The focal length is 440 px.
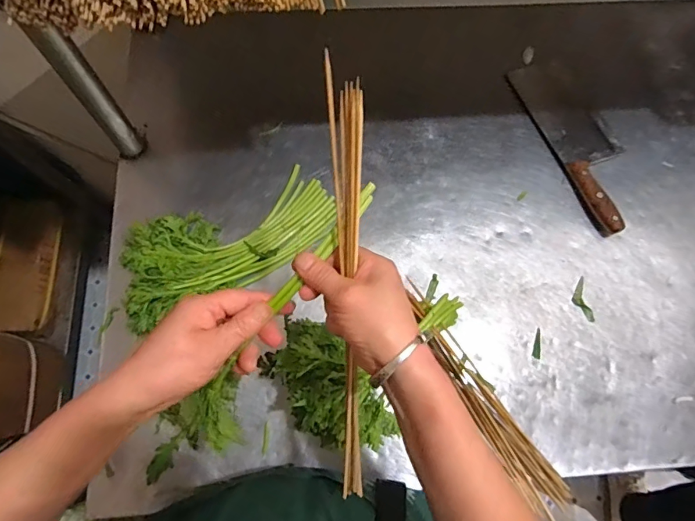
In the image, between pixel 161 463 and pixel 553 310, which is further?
pixel 553 310

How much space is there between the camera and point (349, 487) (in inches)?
15.25

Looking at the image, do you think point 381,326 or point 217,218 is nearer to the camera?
point 381,326

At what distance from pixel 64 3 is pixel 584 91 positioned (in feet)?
2.248

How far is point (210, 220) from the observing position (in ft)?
2.106

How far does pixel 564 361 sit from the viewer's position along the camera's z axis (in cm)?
57.6

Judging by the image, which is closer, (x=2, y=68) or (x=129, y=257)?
(x=129, y=257)

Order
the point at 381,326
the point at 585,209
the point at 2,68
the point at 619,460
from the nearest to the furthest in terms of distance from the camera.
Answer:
the point at 381,326
the point at 619,460
the point at 585,209
the point at 2,68

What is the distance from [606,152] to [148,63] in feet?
2.325

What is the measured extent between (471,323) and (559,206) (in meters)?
0.217

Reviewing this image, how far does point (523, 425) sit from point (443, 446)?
30.8 cm

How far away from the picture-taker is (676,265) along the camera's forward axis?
61.0 centimetres

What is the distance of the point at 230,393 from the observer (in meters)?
0.569

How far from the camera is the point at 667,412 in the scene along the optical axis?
21.50 inches

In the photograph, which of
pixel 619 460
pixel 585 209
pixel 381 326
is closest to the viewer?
pixel 381 326

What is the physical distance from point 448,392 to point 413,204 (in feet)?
1.260

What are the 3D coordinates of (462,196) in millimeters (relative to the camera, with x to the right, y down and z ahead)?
(168, -94, 649)

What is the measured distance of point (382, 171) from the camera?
0.669 metres

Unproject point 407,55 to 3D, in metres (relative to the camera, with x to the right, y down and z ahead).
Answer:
(0.095, -0.324, 0.700)

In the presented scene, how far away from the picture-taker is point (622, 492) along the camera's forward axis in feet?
3.780

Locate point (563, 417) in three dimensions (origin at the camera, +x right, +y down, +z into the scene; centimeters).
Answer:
(26.8, 19.5, 55.0)

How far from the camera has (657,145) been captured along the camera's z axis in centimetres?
65.4

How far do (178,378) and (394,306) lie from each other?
0.540ft
